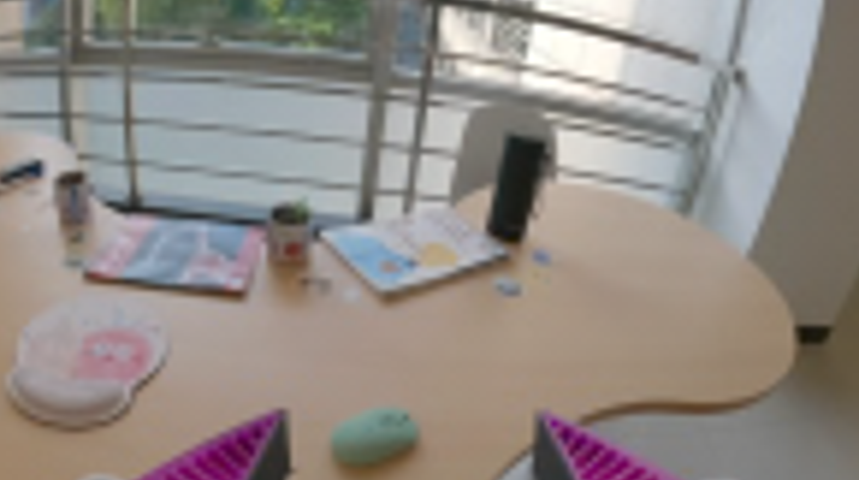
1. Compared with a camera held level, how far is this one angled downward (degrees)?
29
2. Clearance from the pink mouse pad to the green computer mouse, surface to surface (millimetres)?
245
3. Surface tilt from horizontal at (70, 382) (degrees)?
14
